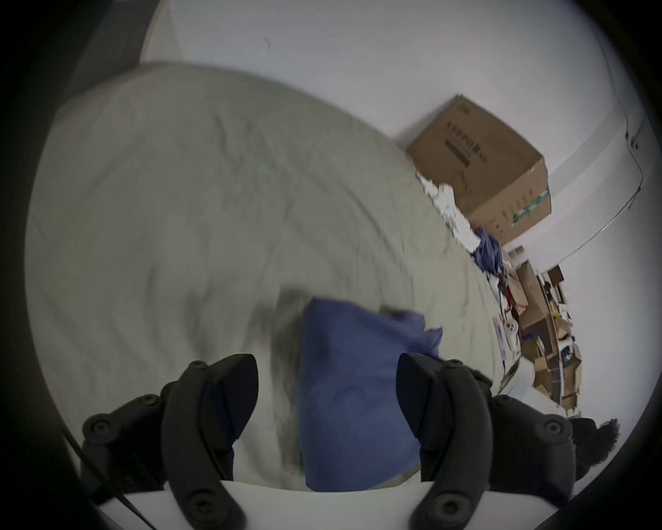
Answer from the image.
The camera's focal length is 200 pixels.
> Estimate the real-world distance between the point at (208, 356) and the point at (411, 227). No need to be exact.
44 centimetres.
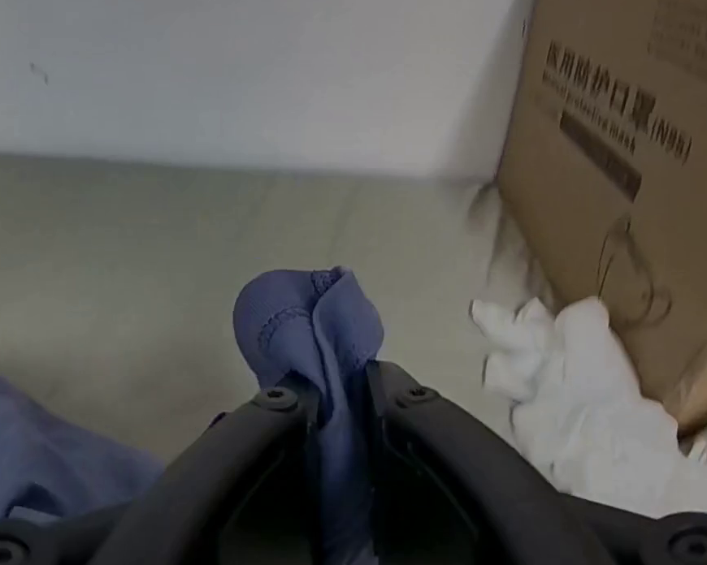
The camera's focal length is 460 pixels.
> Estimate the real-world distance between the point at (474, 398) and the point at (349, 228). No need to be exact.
33 centimetres.
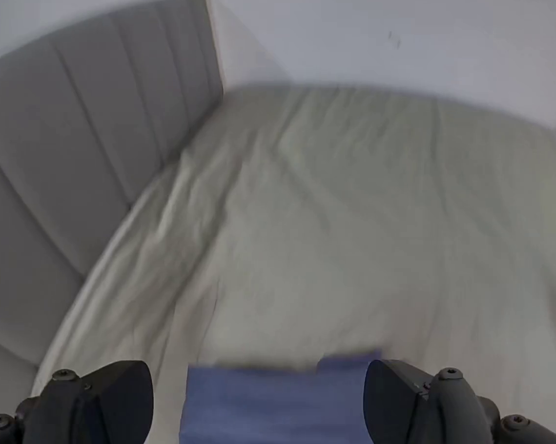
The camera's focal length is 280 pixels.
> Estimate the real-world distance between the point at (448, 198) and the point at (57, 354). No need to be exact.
69 centimetres.
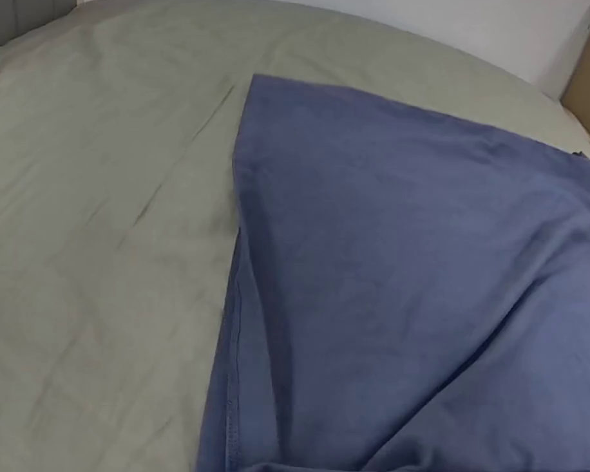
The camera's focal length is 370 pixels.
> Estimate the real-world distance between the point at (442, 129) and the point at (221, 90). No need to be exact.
24 centimetres.
